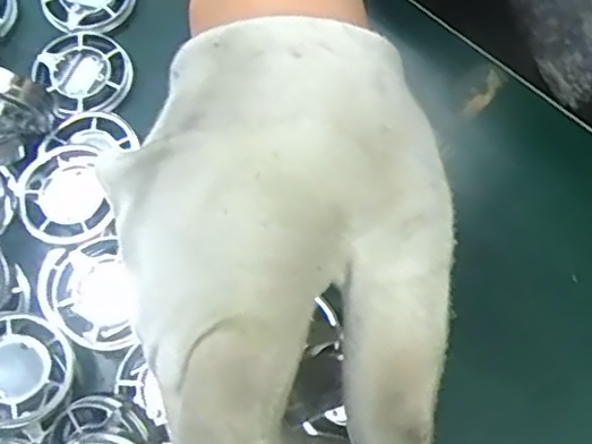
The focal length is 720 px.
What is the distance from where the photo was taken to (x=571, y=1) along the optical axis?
318mm

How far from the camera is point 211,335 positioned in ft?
0.505

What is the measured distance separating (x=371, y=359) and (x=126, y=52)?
189 millimetres

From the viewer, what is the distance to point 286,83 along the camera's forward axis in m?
0.175

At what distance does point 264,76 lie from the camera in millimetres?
177

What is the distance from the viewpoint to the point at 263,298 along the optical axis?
0.154 m

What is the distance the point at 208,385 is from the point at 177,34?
19.5 centimetres

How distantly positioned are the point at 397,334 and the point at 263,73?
72 mm

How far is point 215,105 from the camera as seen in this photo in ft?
0.591

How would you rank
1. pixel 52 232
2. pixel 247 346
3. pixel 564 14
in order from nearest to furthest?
pixel 247 346, pixel 52 232, pixel 564 14

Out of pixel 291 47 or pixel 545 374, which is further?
pixel 545 374

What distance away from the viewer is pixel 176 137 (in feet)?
0.591

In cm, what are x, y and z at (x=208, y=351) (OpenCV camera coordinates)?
(-1.8, 2.7, 15.4)

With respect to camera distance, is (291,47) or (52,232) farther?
(52,232)

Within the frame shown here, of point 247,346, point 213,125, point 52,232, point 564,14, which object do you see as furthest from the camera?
point 564,14

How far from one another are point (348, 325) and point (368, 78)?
0.206ft

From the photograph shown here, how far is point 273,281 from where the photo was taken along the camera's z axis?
154mm

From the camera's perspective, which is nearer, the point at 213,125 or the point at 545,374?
the point at 213,125

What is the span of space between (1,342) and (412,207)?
0.512ft

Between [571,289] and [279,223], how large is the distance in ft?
0.533

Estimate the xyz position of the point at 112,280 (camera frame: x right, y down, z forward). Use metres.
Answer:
(-0.064, 0.020, 0.258)

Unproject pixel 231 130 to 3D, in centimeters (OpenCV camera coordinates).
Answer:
(-1.5, -2.2, 17.1)

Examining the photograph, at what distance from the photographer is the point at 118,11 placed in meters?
0.305
